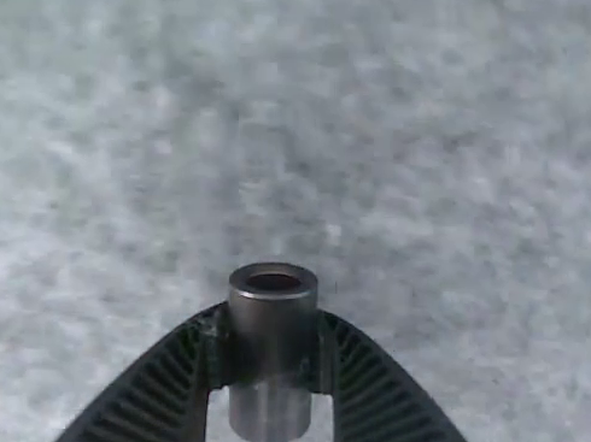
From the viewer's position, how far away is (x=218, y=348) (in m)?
0.112

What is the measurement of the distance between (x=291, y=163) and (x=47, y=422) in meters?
0.092

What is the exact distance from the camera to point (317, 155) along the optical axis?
0.397ft

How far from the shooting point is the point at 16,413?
0.460ft

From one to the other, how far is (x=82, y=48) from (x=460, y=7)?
80 mm

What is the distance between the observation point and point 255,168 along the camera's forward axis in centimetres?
12.2

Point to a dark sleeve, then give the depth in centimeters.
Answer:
(271, 314), 10.8 centimeters

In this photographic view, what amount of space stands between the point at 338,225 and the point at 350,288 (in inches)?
0.62

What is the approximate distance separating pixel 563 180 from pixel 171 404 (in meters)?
0.095

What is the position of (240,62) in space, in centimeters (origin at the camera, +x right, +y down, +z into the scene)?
(-1.2, -3.4, 11.7)

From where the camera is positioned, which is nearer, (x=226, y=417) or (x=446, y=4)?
(x=446, y=4)

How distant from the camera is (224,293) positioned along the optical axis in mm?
130

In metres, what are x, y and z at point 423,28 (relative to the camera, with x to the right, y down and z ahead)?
(0.027, -0.040, 0.114)

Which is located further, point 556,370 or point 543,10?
point 556,370

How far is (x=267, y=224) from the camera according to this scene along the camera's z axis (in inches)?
4.93

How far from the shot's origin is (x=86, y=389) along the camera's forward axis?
13.7 cm

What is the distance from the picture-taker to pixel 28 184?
127mm
